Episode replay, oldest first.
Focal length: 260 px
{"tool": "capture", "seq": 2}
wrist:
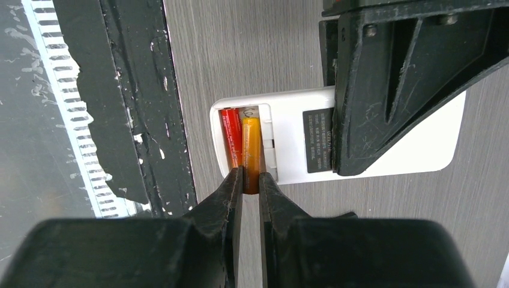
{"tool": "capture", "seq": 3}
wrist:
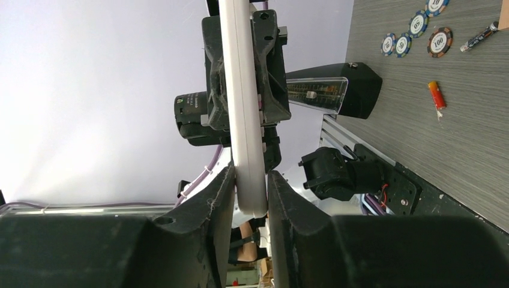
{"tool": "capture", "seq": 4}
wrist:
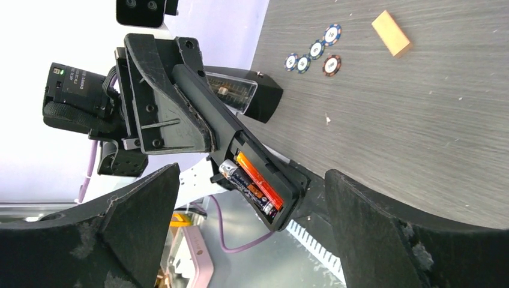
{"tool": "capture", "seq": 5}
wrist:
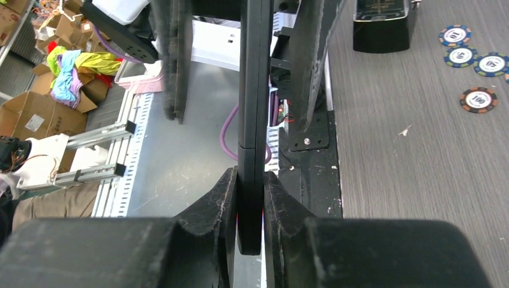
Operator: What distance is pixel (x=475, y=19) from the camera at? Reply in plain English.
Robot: 40.0 centimeters, roughly.
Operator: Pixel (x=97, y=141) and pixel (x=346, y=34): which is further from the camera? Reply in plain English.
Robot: Pixel (x=97, y=141).
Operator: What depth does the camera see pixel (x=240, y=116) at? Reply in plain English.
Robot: It's roughly 11.0 centimeters from the lens.
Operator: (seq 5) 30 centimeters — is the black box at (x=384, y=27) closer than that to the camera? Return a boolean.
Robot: False
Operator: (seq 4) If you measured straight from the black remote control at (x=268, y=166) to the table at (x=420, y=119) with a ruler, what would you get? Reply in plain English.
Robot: The distance is about 29.1 centimeters.
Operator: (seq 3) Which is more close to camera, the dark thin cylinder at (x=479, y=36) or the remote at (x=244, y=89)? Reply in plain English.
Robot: The remote is nearer the lens.
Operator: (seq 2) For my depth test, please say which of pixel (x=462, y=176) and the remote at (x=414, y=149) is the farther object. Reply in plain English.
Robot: It would be pixel (x=462, y=176).
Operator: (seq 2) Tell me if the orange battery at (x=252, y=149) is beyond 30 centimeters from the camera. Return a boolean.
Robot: False
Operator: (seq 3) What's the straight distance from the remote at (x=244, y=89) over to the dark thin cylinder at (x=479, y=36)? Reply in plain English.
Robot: That's roughly 32.7 centimeters.
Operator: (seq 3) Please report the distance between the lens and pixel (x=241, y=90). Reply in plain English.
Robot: Pixel (x=241, y=90) sits about 13.6 centimeters away.
